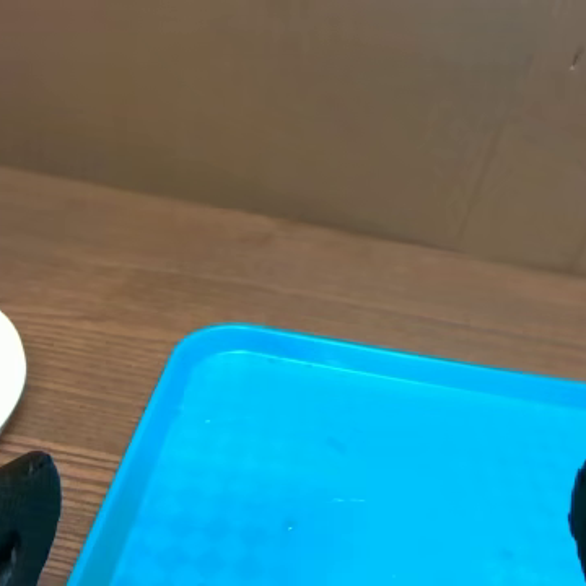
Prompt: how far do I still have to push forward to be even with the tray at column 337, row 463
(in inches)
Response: roughly 6.5 inches

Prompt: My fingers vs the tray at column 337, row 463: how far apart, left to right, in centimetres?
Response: right by 1.2 centimetres

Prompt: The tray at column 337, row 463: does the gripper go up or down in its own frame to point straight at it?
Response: down

